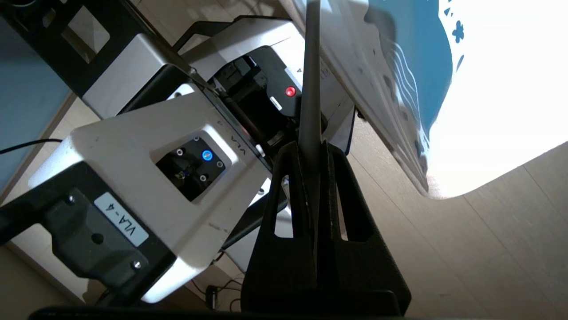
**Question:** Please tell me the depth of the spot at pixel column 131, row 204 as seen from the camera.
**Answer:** about 19.5 cm

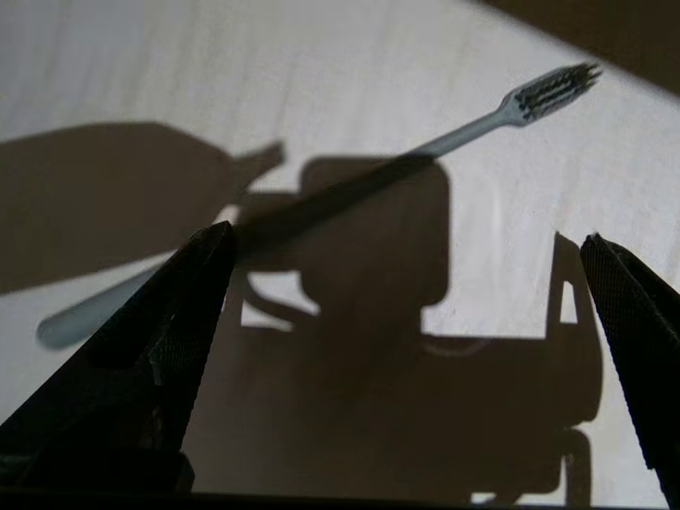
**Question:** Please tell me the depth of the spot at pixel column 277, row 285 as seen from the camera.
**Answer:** about 14.4 cm

